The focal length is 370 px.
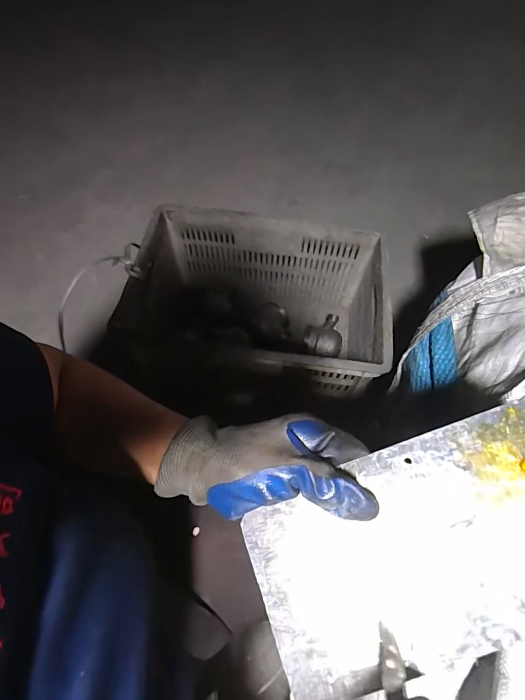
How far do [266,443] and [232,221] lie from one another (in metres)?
0.594

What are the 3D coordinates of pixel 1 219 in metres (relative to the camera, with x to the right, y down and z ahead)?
(-0.794, -0.398, 1.079)

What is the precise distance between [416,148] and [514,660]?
131.3 centimetres

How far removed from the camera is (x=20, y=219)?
1.040 m

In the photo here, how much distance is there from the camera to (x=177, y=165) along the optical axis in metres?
1.200

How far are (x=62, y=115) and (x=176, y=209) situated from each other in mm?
786

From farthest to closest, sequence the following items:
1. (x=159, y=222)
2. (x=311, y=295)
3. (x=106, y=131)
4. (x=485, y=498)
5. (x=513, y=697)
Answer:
(x=106, y=131) → (x=311, y=295) → (x=159, y=222) → (x=513, y=697) → (x=485, y=498)

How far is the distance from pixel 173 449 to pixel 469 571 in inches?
7.67

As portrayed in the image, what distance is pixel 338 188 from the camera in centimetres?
120.2

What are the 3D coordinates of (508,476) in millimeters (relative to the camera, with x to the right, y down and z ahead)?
(152, 78, 233)

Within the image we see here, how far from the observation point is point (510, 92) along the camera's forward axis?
1105 mm

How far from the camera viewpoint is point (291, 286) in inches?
34.64

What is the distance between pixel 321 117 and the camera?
1236 millimetres

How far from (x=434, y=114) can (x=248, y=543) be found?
1.408 meters

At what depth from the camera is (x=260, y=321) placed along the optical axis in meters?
0.804

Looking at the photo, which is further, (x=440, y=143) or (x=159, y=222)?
(x=440, y=143)

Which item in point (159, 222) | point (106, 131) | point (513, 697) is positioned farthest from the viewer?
point (106, 131)

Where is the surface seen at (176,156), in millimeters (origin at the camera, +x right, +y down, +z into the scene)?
(-284, -636, 1173)

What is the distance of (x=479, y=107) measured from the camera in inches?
45.08

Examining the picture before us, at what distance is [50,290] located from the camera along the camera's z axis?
945 mm

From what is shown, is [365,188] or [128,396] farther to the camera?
[365,188]

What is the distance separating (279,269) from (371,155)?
699 mm
